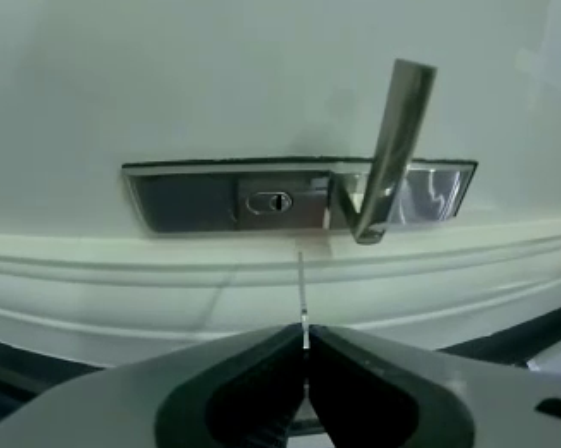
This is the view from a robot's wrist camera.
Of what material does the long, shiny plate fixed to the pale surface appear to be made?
It appears to be made of polished metal.
Tell me how far into the scene the lever handle at pixel (386, 145) sits, measured from the camera.
The depth of the lever handle at pixel (386, 145) is 144 mm.
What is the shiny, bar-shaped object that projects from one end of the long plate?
A lever door handle.
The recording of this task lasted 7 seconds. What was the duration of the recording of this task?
The recording lasted 7 seconds.
Tell me which of the surface at (412, 301) and the spot at pixel (210, 196) sits nearer to the lens.
From the camera's viewpoint, the closer of the surface at (412, 301) and the spot at pixel (210, 196) is the spot at pixel (210, 196).
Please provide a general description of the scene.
A pale door surface bears a long, shiny metal plate fitted with a lever handle and a keyhole. Below it run pale, ridged mouldings, and the dark fingers of a gripper extend into view from the bottom, with a thin, pale object between them.
What is the distance between the camera and the key at pixel (301, 290)?
The camera sees the key at pixel (301, 290) at a depth of 250 mm.
